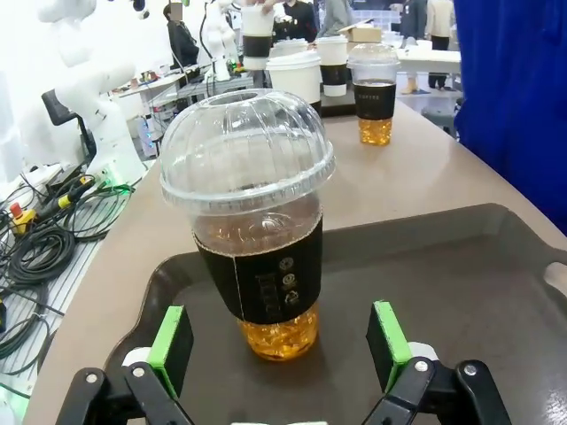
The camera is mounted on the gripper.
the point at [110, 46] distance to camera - 73.6cm.
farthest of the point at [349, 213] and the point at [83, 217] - The point at [83, 217].
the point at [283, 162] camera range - 13.4cm.
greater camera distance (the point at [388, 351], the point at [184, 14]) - The point at [184, 14].
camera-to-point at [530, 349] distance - 18.8cm.
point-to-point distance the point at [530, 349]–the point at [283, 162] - 24.0cm.
